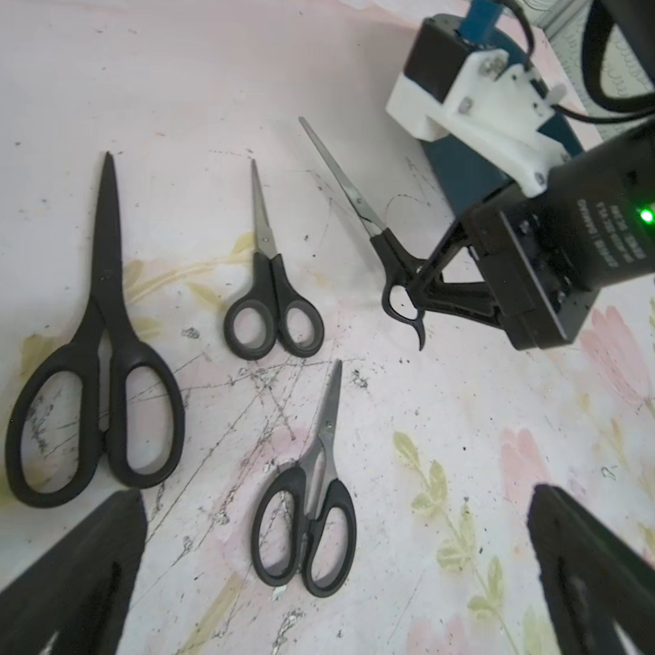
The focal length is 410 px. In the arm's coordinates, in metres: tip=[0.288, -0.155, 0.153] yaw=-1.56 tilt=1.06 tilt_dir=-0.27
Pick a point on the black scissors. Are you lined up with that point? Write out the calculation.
Black scissors: at (75, 357)
Where the gripper would land, going straight down: (215, 524)
Error right in the picture ≈ -0.077 m
Error up in the picture ≈ 0.063 m
Picture right, in the arm's axes = (cos(yaw), sin(yaw)) = (cos(-1.56), sin(-1.56)) = (0.011, -1.000)
Picture up, in the arm's axes = (-sin(yaw), cos(yaw)) = (1.000, 0.011)
Move = error right · picture right + error up · picture up = -0.077 · (0.011, -1.000) + 0.063 · (1.000, 0.011) = (0.062, 0.078) m
Target = tip + move = (0.288, -0.155) + (0.062, 0.078) = (0.350, -0.077) m
Length of the move = √(0.062² + 0.078²) = 0.100 m
Lined up (within 0.02 m)? 0.100 ≥ 0.02, so no
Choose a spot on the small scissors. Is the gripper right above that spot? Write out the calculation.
Small scissors: at (273, 299)
Where the gripper would land, going straight down: (215, 524)
Error right in the picture ≈ 0.017 m
Error up in the picture ≈ 0.115 m
Picture right, in the arm's axes = (cos(yaw), sin(yaw)) = (cos(-1.56), sin(-1.56)) = (0.011, -1.000)
Picture up, in the arm's axes = (-sin(yaw), cos(yaw)) = (1.000, 0.011)
Move = error right · picture right + error up · picture up = 0.017 · (0.011, -1.000) + 0.115 · (1.000, 0.011) = (0.115, -0.016) m
Target = tip + move = (0.288, -0.155) + (0.115, -0.016) = (0.403, -0.171) m
Length of the move = √(0.115² + (-0.016)²) = 0.116 m
Lined up (within 0.02 m)? 0.116 ≥ 0.02, so no
